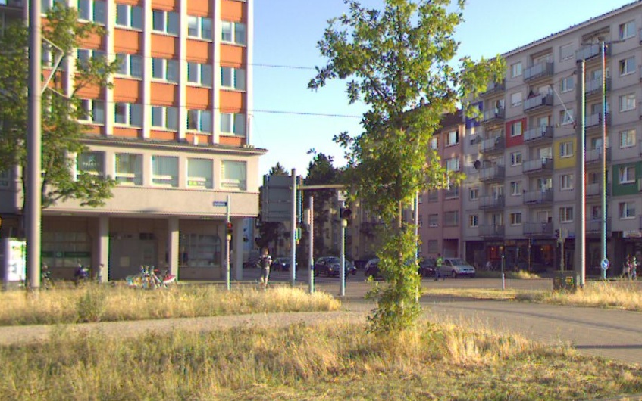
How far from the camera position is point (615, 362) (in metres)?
9.12

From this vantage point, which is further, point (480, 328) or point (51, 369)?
point (480, 328)

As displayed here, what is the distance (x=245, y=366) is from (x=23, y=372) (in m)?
2.48

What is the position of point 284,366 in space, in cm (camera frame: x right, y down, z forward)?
(-43, 195, 917)

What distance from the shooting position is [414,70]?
34.8 feet

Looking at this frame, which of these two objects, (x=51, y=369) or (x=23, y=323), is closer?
(x=51, y=369)

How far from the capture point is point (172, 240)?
4907 cm

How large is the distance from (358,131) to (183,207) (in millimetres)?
37853

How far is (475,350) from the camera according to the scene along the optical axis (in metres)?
10.1

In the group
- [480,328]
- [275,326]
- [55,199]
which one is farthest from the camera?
[55,199]

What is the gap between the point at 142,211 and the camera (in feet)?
172

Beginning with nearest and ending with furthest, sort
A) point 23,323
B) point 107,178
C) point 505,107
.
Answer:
point 23,323
point 107,178
point 505,107

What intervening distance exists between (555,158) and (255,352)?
58957 millimetres

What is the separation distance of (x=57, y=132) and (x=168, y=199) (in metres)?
9.38

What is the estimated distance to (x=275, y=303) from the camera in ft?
56.7

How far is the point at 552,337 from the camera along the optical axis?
415 inches

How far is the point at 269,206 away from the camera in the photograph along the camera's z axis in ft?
138

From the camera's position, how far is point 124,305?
16.5m

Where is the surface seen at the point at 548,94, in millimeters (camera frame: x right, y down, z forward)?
(20695, -9367, 66317)

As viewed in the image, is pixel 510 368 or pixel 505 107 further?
pixel 505 107

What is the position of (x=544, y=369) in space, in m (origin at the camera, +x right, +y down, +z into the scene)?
(2.62, 1.91, 8.43)

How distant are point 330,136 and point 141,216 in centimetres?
4415

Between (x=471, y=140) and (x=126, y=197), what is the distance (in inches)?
1672
